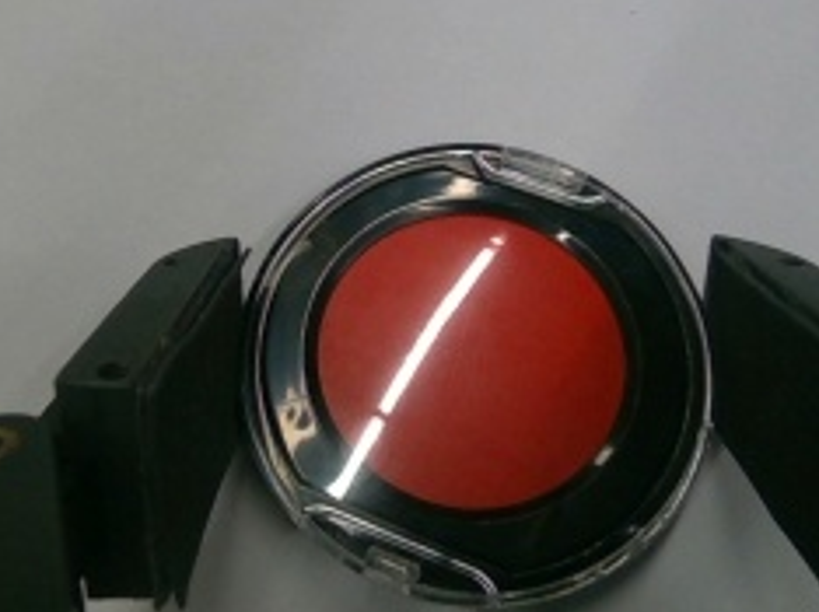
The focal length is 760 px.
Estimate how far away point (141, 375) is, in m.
0.065
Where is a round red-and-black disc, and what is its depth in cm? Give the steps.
Pixel: (481, 361)
Opposite edges: (253, 375), (708, 375)
Size in the image = 708 − 253 = 455 px
True size ≈ 5.1 cm
Distance from the camera = focal length × true size ÷ size in the image = 760 × 5.1 ÷ 455 = 8.5 cm
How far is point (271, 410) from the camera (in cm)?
8.2
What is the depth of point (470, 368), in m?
0.083
